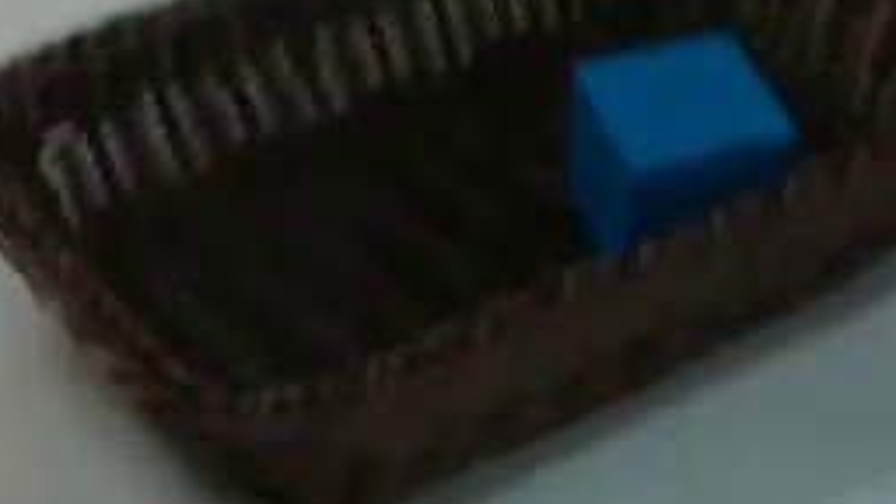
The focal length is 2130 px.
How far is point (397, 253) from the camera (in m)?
0.64
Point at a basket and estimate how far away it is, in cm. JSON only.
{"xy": [278, 187], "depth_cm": 66.1}
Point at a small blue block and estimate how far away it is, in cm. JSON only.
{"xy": [677, 124], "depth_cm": 58.7}
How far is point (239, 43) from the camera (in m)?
0.65
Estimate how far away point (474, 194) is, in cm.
65.7
